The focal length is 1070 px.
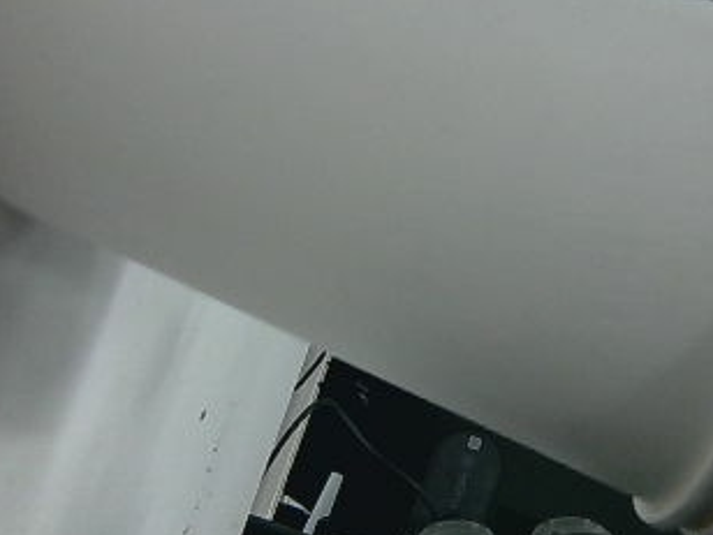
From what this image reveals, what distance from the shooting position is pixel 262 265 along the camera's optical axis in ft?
0.523

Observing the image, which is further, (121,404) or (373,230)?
(121,404)

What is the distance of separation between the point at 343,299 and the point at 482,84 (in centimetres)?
3.7

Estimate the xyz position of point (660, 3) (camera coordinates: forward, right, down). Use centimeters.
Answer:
(14.9, 4.3, -3.8)

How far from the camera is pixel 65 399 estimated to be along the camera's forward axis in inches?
9.09

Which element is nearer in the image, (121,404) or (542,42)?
(542,42)

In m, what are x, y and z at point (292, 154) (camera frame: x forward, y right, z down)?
(0.149, -0.008, -0.015)

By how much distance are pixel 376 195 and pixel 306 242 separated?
1.4 centimetres

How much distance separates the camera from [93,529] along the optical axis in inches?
11.07

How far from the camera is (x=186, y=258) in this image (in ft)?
0.548

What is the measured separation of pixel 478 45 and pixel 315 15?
23 mm

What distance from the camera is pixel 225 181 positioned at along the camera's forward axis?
154mm

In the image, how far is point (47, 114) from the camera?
161 mm

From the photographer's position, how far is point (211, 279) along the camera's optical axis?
16.9 centimetres

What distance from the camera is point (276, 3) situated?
152mm

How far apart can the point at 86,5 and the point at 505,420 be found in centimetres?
8.4

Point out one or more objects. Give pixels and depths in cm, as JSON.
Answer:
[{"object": "cup", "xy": [450, 198], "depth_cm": 14.2}]

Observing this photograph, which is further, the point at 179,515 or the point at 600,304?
the point at 179,515
